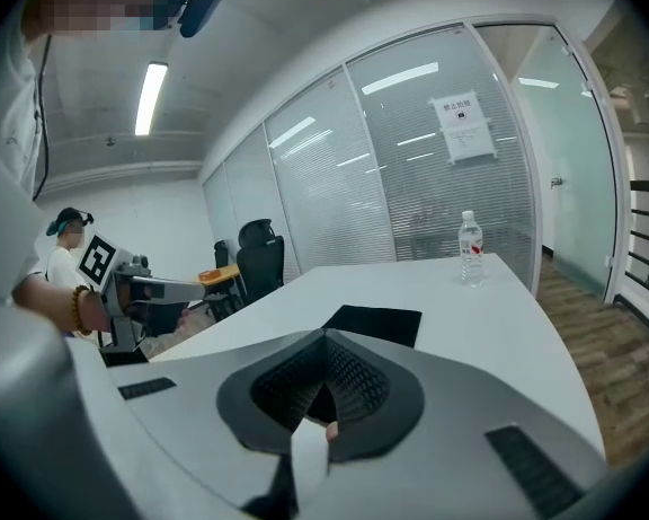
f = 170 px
The camera is separated from pixel (186, 273) by 2.70 m.
Pixel (284, 151) and pixel (186, 273) are 2.81 m apart.
Pixel (204, 185) has a depth from the camera of 2.76 m.
Comparing pixel (284, 151) with pixel (227, 179), the nearer to the camera is pixel (284, 151).
